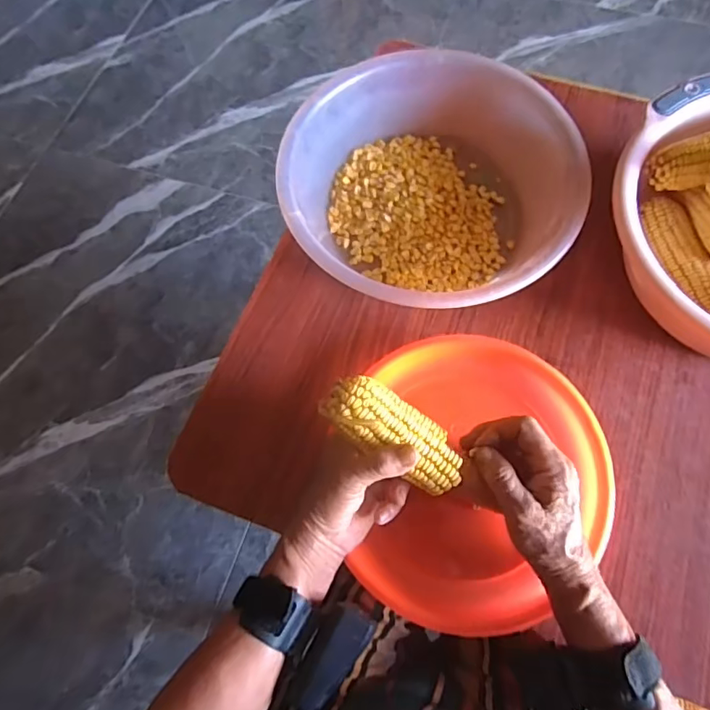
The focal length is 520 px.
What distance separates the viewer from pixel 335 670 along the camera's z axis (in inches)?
14.81

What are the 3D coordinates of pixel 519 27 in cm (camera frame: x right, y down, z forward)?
(42.0, -83.4, 124.8)

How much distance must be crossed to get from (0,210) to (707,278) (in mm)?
1294

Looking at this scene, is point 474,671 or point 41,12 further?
point 41,12

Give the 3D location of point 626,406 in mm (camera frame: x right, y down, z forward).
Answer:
(254, 47, 471)

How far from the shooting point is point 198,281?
1086 mm

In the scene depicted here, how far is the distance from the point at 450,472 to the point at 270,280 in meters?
0.272

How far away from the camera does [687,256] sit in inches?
18.10

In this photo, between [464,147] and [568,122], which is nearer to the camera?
[568,122]

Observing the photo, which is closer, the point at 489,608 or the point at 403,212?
the point at 489,608

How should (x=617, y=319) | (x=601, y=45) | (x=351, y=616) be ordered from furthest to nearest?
(x=601, y=45) → (x=617, y=319) → (x=351, y=616)

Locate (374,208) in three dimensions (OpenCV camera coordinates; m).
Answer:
(0.023, -0.158, 0.543)

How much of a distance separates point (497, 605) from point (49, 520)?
822 millimetres

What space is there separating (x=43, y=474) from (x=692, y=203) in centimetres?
106.1

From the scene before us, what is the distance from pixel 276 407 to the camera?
49.8 centimetres

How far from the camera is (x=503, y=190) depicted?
0.558 meters

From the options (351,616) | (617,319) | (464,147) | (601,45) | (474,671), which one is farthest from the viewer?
(601,45)

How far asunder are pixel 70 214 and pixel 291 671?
108.1cm

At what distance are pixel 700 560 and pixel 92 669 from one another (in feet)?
2.891

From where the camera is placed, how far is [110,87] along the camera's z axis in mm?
1234

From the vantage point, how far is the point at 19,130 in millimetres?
1201

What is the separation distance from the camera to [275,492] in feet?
1.539

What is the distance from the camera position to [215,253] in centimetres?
110.0
